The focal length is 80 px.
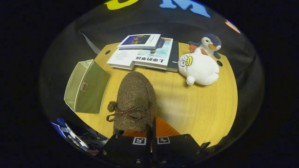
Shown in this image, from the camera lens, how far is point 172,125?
0.901 feet

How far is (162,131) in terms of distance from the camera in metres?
0.086

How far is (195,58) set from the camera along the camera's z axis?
24.9cm

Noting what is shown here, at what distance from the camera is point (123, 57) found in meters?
0.353

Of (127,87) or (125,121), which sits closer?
(125,121)

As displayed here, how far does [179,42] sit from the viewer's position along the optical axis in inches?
17.82

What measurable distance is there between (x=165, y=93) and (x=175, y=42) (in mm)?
372

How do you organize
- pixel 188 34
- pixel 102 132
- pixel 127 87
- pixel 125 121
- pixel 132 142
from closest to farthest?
pixel 132 142
pixel 125 121
pixel 127 87
pixel 102 132
pixel 188 34

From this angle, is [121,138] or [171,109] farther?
[171,109]

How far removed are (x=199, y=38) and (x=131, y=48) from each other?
1.569 feet

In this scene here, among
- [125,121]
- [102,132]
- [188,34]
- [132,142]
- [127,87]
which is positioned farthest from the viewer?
[188,34]

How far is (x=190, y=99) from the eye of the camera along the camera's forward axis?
0.303 metres

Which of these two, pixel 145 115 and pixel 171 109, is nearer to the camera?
pixel 145 115

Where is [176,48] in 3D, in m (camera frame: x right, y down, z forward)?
(0.143, -0.252, 0.370)

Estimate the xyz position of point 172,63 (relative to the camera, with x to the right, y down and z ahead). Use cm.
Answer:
(9.5, -12.9, 33.8)

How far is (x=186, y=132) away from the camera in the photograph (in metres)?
0.249

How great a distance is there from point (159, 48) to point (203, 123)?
469 millimetres

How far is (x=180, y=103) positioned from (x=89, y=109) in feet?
1.394

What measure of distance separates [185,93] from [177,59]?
0.625 ft

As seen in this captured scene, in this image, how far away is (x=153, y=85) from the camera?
35.3cm

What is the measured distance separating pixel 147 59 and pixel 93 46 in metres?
0.947

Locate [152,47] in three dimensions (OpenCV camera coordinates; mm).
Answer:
(0, -221, 332)

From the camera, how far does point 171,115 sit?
29.2cm
